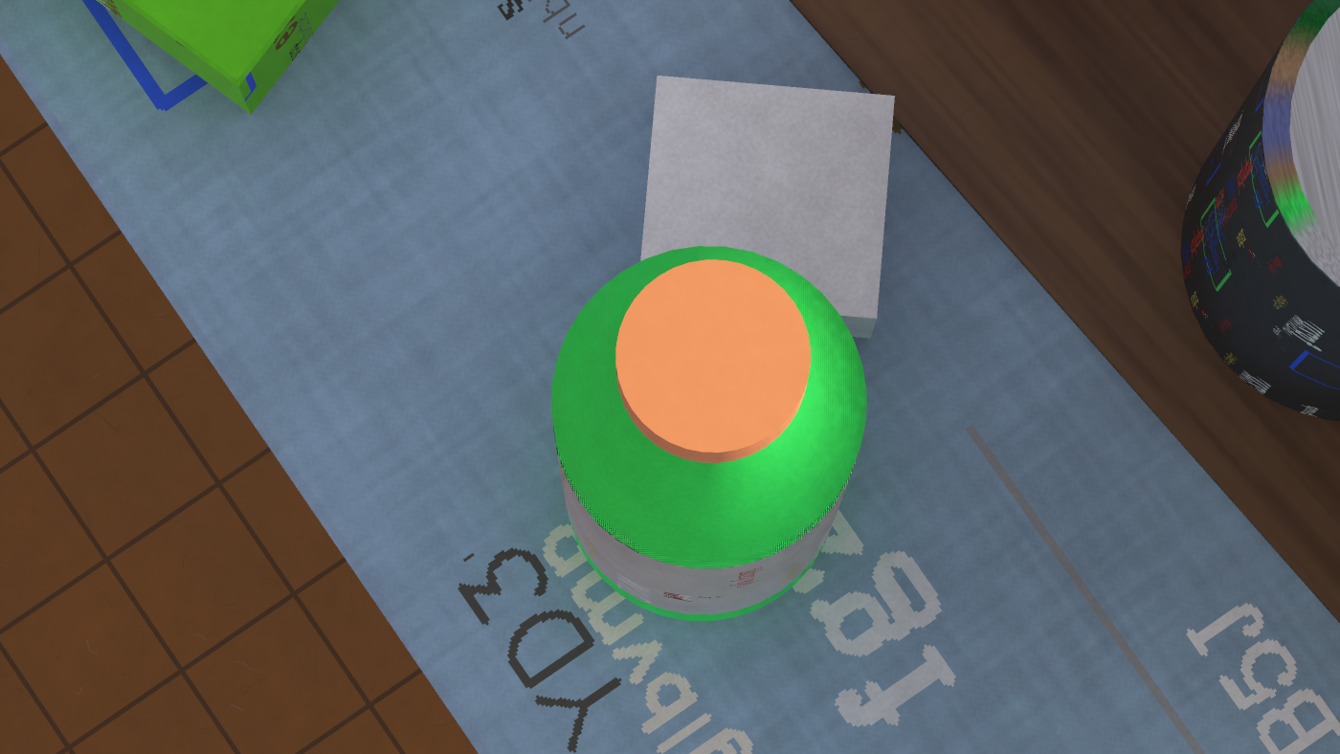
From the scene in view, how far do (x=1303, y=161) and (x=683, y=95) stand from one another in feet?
0.48

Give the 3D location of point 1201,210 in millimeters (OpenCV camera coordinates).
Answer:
(98, -31, 814)

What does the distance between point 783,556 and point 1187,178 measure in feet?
0.47

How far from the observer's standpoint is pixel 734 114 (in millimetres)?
830

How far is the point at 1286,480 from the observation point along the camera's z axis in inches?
33.20

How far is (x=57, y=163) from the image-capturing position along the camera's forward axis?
1667 mm

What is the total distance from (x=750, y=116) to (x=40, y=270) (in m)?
0.87

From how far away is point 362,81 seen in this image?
856 mm

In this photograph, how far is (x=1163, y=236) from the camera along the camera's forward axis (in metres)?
0.85

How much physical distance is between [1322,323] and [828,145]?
11.3 centimetres

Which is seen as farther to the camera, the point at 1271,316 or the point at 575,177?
the point at 575,177

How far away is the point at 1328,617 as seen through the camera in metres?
0.84

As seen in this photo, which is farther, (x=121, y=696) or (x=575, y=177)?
(x=121, y=696)

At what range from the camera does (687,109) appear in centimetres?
83.0

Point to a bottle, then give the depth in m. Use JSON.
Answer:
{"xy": [706, 430], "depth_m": 0.677}

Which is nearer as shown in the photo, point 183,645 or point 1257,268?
point 1257,268

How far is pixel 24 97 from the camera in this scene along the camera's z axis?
1671mm

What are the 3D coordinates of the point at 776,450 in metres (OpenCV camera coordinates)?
(0.017, 0.012, 0.701)
